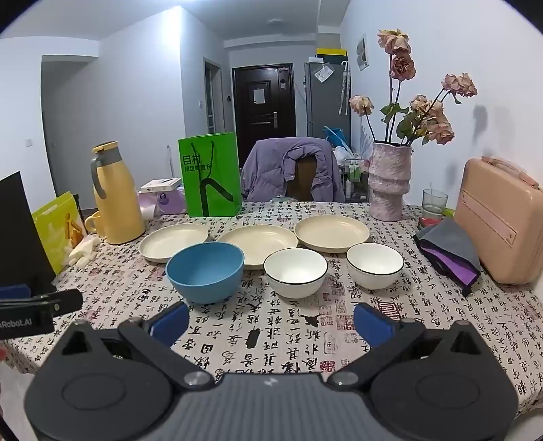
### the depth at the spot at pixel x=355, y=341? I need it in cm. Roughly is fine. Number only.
37

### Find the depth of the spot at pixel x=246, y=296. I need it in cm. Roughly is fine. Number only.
49

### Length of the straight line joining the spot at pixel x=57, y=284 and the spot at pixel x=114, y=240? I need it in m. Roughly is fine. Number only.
0.25

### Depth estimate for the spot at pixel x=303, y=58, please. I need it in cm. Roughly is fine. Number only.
394

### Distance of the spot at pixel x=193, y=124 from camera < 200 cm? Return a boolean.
False

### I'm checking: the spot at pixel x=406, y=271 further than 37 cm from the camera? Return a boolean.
True

